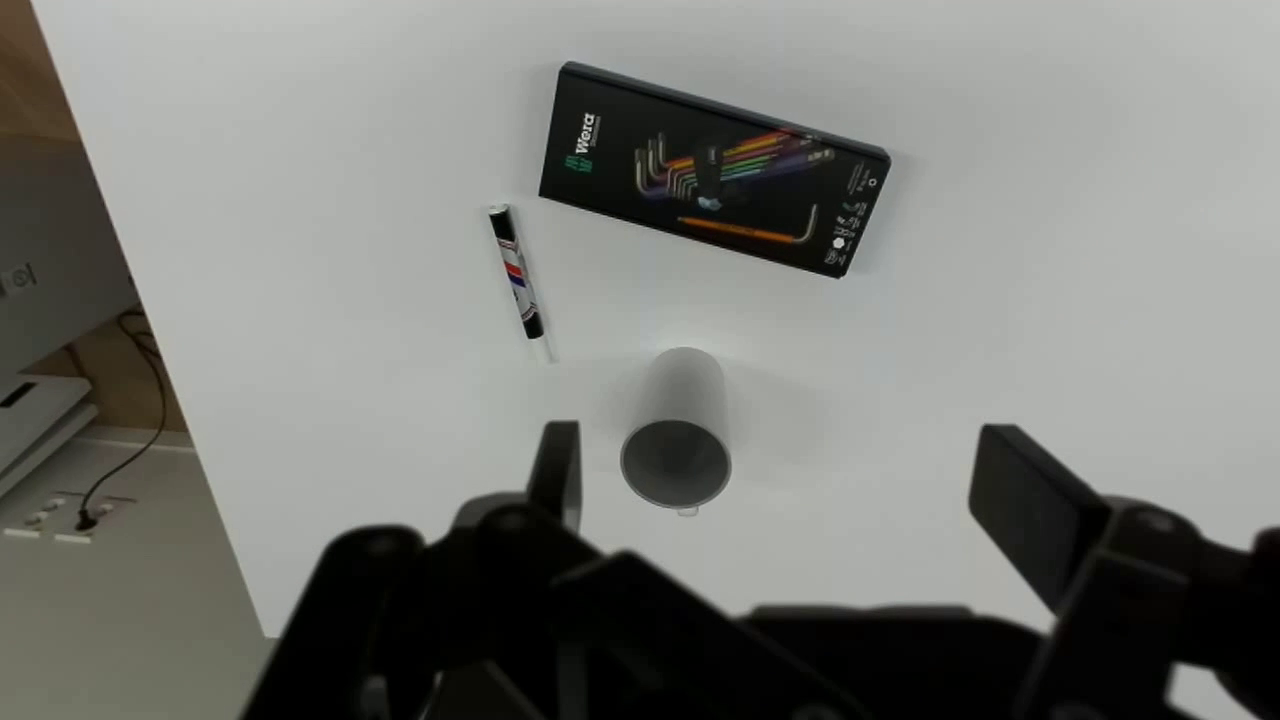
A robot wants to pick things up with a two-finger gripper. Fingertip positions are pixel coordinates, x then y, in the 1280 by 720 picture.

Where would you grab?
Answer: [[622, 435], [735, 450]]

